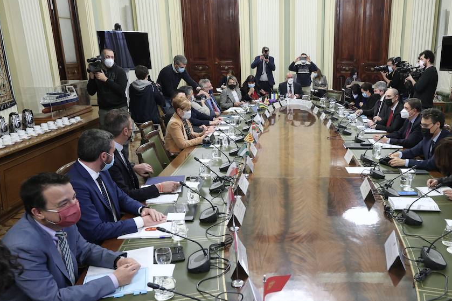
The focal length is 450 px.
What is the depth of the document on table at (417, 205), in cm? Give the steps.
Edge pixels: (388, 204), (437, 204)
Physical span ~ 29.2 cm
Span in pixels = 437 - 388 = 49 px
Depth = focal length * physical span / span in pixels = 450 * 29.2 / 49 = 268.2 cm
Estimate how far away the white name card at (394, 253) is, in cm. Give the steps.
Edge pixels: (393, 230), (398, 266)
Physical span ~ 16.1 cm
Span in pixels = sqrt((398 - 393)**2 + (266 - 230)**2) = 36 px
Depth = focal length * physical span / span in pixels = 450 * 16.1 / 36 = 201.3 cm
